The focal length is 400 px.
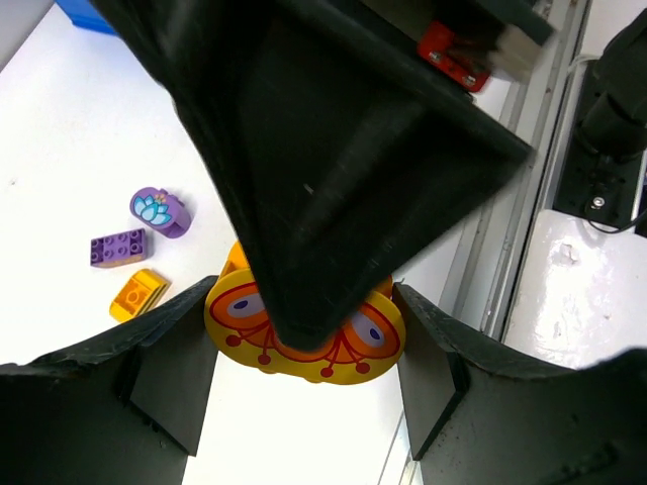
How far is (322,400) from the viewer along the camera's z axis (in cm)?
37.5

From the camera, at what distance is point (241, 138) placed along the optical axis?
0.075 m

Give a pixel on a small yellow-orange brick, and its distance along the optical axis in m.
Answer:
[139,294], 0.413 m

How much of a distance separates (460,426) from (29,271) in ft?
1.761

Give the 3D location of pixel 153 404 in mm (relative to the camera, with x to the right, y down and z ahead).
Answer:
(-37, 34, 85)

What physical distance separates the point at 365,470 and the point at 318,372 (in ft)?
0.906

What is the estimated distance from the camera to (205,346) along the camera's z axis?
12.2 cm

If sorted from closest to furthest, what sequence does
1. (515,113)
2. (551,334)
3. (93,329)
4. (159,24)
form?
1. (159,24)
2. (551,334)
3. (93,329)
4. (515,113)

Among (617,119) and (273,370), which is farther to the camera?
(617,119)

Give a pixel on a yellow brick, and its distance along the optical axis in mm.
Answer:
(354, 349), 124 mm

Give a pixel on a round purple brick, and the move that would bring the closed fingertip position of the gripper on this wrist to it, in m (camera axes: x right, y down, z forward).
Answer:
(159,211), offset (-0.173, -0.054, 0.281)

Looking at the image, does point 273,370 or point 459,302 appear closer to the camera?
point 273,370

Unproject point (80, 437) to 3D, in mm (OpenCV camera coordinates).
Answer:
(-38, 30, 62)

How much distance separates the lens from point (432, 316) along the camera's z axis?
105 mm

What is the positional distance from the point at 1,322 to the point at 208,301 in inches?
18.37

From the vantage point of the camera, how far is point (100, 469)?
70 millimetres

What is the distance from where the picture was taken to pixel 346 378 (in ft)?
0.430

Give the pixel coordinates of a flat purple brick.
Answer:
(118, 247)

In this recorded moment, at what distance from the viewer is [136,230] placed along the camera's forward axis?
1.432ft

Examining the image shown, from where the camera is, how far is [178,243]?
1.474ft

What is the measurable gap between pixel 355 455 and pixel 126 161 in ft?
1.409
